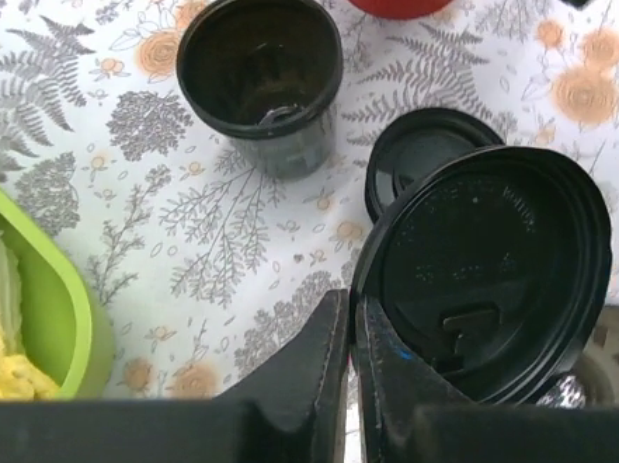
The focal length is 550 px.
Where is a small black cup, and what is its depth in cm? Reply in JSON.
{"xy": [261, 61], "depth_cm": 35.3}
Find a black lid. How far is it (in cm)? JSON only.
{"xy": [486, 264], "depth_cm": 16.9}
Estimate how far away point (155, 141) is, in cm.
39.9
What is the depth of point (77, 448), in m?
0.032
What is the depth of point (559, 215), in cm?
17.0
